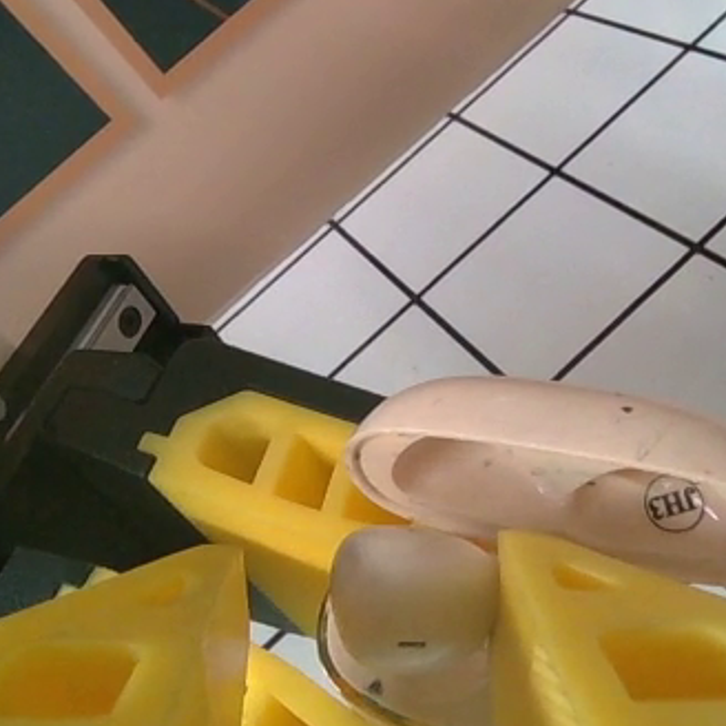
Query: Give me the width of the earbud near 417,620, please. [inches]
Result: 0.7 in
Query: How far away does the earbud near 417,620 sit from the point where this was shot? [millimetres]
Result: 84 mm
